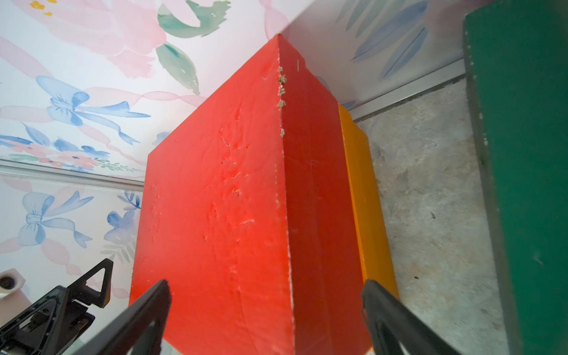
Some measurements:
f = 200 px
Query: dist pixel (x=440, y=143) to pixel (x=184, y=75)?
[1] 37.4 cm
[2] 3.6 cm
[3] 7.9 cm
[4] 17.2 cm
Result: 1
Query: Which object, pixel (x=419, y=313) or pixel (x=184, y=75), has more distance to the camera?
[1] pixel (x=419, y=313)
[2] pixel (x=184, y=75)
Result: 2
Query: how much farther is pixel (x=64, y=324) compared to pixel (x=46, y=298)
[1] 2.0 cm
[2] 0.9 cm
[3] 4.4 cm
Result: 3
Query: What's the depth to pixel (x=271, y=25)?
[1] 23.2 cm
[2] 12.7 cm
Result: 1
Query: What is the distance between pixel (x=427, y=27) and pixel (x=271, y=25), measured point to point?
[1] 11.8 cm
[2] 18.9 cm
Result: 2
